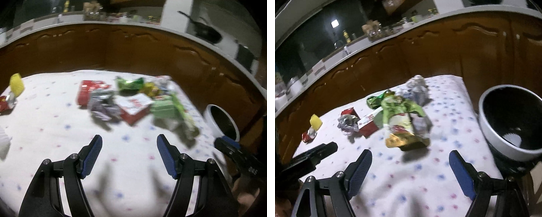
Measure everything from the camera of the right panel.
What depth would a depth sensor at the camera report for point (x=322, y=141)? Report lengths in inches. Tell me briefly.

Estimated at 13.9 inches.

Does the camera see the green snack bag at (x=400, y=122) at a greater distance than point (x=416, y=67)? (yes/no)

No

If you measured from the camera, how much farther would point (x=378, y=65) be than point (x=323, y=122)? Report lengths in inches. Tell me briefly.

Around 34.3 inches deeper.

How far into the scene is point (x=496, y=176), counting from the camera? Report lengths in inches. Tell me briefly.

The depth is 4.3 inches.

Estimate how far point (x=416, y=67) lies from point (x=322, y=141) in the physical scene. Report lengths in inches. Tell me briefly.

Estimated: 48.8 inches.

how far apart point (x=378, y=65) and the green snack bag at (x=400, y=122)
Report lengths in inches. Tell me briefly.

About 53.8 inches, straight-line.

